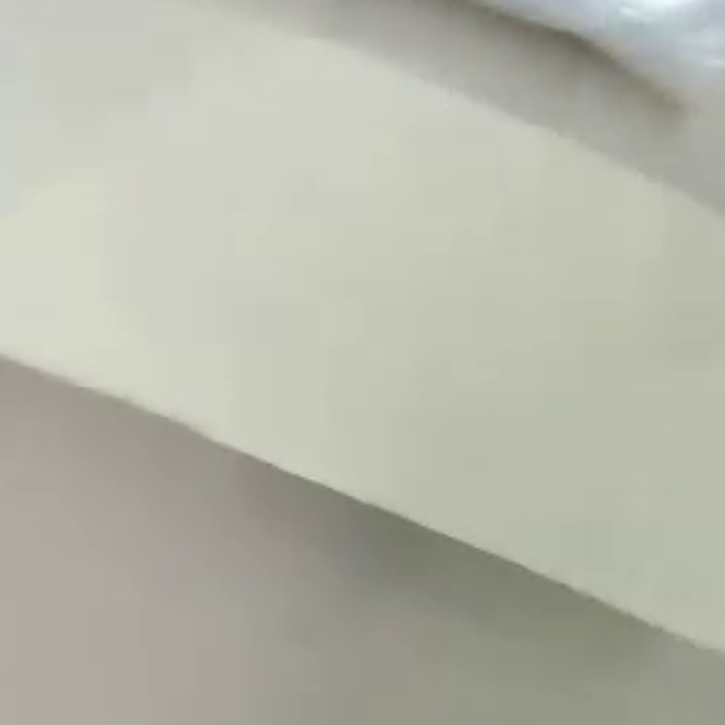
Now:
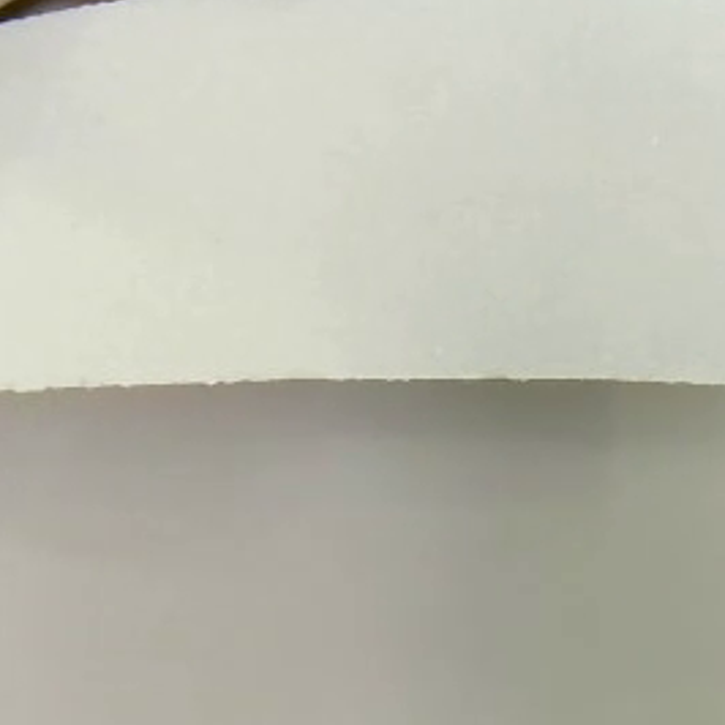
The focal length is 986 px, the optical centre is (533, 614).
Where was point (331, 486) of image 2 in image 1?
[201, 512]
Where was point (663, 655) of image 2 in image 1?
out of view
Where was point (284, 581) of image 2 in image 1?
[124, 580]
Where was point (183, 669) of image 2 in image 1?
[0, 620]
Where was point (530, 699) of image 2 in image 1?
out of view
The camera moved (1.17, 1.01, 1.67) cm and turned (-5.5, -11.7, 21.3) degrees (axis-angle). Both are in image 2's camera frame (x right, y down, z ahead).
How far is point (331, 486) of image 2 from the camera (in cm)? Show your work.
Match in image 1: (201, 512)
Lens distortion: too large to triangulate
Depth ≈ 39.7 cm
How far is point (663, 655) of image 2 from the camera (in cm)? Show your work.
Match in image 1: out of view, so can't triangulate
Depth ≈ 42.6 cm
